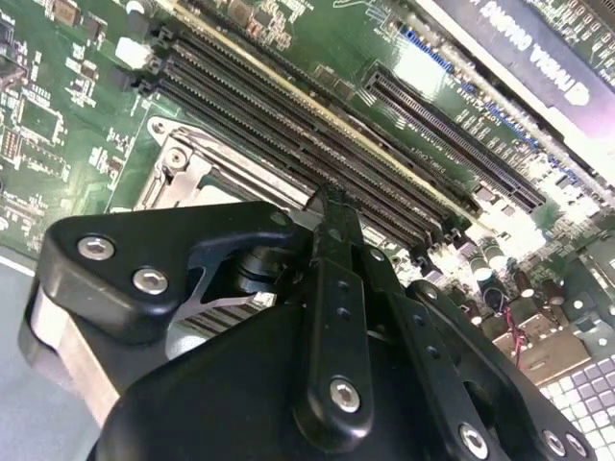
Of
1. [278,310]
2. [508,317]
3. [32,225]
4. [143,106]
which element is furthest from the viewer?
[32,225]

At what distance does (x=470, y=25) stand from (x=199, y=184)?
12.7 centimetres

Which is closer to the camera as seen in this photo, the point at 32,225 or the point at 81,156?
the point at 81,156

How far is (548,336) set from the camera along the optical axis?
7.45 inches

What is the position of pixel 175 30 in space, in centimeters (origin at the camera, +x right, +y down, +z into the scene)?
(-4.5, -6.9, 13.1)

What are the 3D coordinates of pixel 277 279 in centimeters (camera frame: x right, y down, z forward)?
(-0.8, 1.5, 11.1)

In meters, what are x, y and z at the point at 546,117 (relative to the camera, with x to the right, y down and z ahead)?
(0.049, -0.023, 0.077)

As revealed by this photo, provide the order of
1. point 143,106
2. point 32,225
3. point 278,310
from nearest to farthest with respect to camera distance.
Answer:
point 278,310, point 143,106, point 32,225

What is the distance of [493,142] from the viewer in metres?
0.151

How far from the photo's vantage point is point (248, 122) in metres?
0.154

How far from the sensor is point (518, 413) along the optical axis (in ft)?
0.270

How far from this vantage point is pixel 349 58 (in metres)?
0.138

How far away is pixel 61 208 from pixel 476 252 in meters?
0.206

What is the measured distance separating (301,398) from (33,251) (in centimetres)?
21.2

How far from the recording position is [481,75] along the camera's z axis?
0.074 meters

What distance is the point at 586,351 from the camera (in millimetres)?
171

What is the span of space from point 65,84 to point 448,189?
0.164 m

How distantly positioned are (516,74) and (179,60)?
11.4 cm

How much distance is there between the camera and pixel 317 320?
7.7 centimetres

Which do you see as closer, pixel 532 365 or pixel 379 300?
pixel 379 300

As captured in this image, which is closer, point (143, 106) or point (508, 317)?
point (143, 106)

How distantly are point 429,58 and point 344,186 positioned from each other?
0.060 metres

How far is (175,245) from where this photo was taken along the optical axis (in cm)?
8.2
